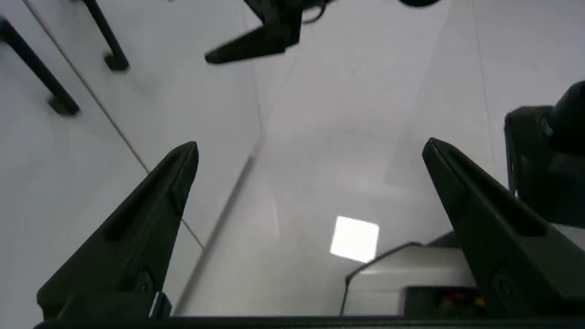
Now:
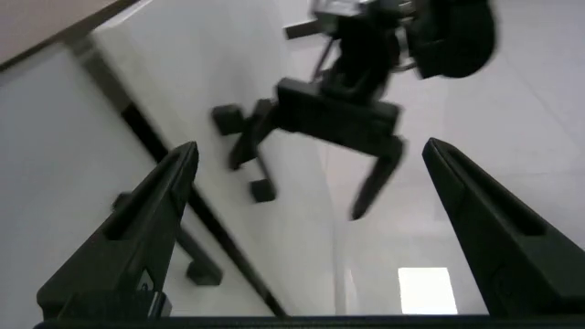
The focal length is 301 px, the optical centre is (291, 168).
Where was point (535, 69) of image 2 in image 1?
[492, 58]
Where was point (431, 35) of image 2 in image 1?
out of view
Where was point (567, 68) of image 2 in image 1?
[518, 65]
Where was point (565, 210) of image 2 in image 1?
hidden
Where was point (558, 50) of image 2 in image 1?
[520, 46]
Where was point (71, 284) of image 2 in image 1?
on the gripper
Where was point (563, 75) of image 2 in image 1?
[511, 70]
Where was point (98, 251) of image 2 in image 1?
on the gripper
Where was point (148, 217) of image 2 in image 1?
on the gripper
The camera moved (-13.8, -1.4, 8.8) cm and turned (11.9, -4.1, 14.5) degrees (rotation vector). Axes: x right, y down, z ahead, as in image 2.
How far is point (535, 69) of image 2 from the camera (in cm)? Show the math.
In image 1: (492, 58)
Lens distortion: small
Corrected for the turn = (492, 58) rotated by (-11.9, 4.1, -14.5) degrees = (483, 73)
Shift in x = 483 − 535 = -52 px
Pixels from centre = 483 − 291 = 192 px
Depth = (focal length × move right − pixels from centre × move ahead) ÷ shift = (301 × (-13.8) − 192 × 8.8) ÷ (-52) = (-4153.8 − 1689.6) ÷ (-52) = -5843.4 ÷ (-52) = 112.4 cm
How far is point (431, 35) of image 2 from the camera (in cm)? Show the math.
In image 1: out of view, so can't triangulate
Estimated depth ≈ 25.1 cm
